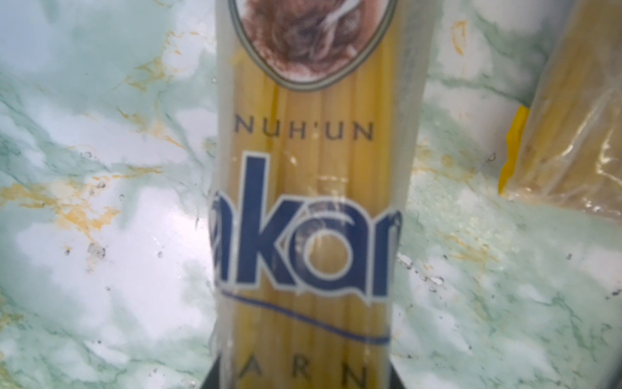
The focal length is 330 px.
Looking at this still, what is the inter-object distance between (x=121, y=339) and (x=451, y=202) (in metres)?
0.17

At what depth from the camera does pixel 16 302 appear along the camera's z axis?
16.4 centimetres

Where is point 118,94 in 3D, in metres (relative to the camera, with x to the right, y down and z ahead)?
(-0.085, -0.041, 0.138)

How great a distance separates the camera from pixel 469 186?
0.14 m

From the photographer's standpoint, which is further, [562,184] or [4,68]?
[4,68]

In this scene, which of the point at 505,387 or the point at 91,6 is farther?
the point at 505,387

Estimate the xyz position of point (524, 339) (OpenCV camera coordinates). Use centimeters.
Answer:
(9.0, 5.7, 15.2)

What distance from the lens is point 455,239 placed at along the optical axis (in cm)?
14.4

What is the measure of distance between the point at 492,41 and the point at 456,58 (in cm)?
1.4

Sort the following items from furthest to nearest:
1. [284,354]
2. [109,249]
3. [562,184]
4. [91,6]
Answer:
[109,249] → [91,6] → [562,184] → [284,354]

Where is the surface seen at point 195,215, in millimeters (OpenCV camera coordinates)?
(-52, 8, 148)

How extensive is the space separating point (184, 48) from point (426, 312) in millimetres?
148

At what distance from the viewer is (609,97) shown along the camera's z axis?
98 millimetres

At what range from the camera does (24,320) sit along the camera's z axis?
0.17 meters

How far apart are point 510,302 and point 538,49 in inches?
3.80

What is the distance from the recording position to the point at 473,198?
0.14 meters

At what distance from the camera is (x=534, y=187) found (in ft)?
0.37

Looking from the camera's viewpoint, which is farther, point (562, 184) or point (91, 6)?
point (91, 6)

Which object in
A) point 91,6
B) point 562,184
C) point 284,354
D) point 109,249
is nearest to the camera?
point 284,354

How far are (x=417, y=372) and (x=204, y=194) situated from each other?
0.12m

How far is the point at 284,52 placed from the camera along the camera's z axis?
0.06 m

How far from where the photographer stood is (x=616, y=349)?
15.1 cm
